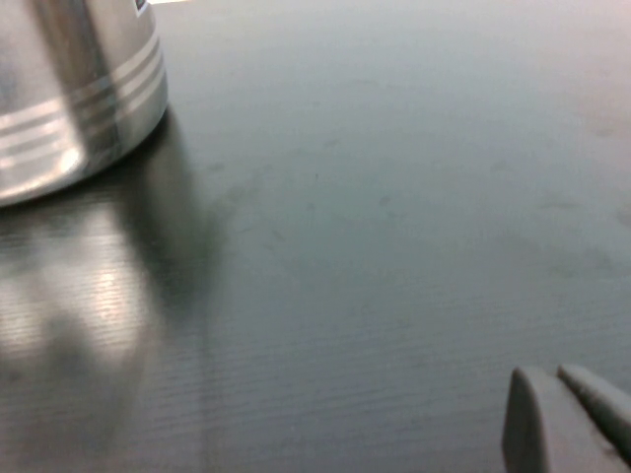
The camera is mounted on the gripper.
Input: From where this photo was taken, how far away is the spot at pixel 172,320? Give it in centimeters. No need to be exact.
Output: approx. 28 cm
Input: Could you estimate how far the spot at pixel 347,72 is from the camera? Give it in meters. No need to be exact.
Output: approx. 0.46 m
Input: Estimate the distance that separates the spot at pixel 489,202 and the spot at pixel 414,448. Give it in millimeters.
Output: approx. 161 mm
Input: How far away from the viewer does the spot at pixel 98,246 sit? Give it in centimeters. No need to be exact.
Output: approx. 31 cm
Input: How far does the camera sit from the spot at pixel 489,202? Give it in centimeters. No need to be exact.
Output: approx. 34 cm
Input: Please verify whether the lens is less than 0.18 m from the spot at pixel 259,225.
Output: nope
